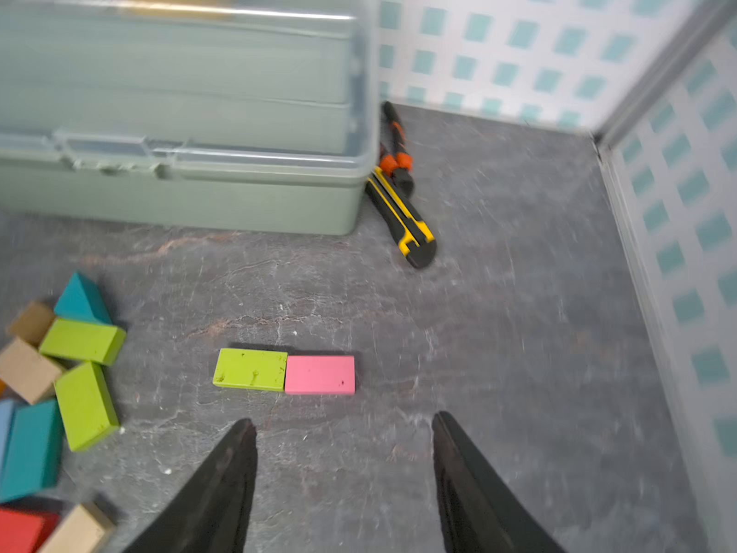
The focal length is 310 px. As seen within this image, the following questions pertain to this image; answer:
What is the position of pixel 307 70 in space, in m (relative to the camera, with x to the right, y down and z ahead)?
(-0.044, -0.137, 0.214)

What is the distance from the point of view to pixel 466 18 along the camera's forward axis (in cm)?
41.8

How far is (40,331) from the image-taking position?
26.3cm

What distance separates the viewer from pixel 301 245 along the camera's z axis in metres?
0.347

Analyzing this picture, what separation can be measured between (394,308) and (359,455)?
12.9cm

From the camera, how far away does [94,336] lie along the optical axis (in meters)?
0.266

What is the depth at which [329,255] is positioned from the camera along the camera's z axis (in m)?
0.344

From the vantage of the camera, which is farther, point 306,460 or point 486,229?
point 486,229

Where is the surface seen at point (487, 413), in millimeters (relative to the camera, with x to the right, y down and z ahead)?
(102, 112, 285)

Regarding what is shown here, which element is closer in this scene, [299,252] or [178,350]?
[178,350]

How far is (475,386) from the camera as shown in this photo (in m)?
0.295

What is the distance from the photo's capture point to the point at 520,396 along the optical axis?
0.970 ft

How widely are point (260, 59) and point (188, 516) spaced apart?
9.52 inches

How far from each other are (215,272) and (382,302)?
18.2 cm

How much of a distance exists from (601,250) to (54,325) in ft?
1.891

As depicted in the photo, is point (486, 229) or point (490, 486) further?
point (486, 229)

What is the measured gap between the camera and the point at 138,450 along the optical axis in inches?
9.62
